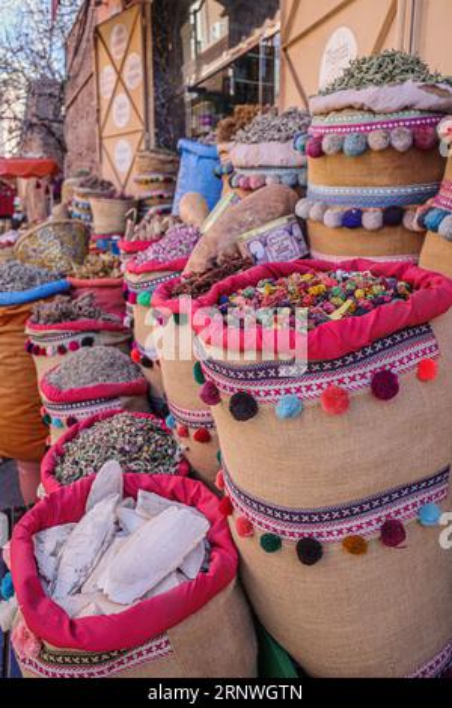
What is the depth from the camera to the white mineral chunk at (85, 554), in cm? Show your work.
Edge pixels: (118, 495), (51, 597)
Real size across the line of sight ~ 20.0 cm
Size in pixels = sqrt((118 - 51)**2 + (597 - 495)**2) = 122 px
Focal length ~ 610 px
Distance = focal length * real size / size in pixels = 610 * 20.0 / 122 = 100.0 cm
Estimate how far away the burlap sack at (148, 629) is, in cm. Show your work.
Edge pixels: (12, 629), (254, 629)
Real size across the line of sight ~ 35.6 cm
Size in pixels = 254 - 12 = 242 px
Distance = focal length * real size / size in pixels = 610 * 35.6 / 242 = 89.7 cm
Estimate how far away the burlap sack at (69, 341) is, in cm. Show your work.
Edge pixels: (34, 361), (130, 330)
Real size across the line of sight ~ 34.8 cm
Size in pixels = sqrt((130 - 34)**2 + (361 - 330)**2) = 101 px
Distance = focal length * real size / size in pixels = 610 * 34.8 / 101 = 210.2 cm
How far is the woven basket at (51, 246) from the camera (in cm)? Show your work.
Edge pixels: (13, 247), (88, 247)
Real size across the line of sight ~ 35.3 cm
Size in pixels = 88 - 13 = 75 px
Distance = focal length * real size / size in pixels = 610 * 35.3 / 75 = 287.1 cm
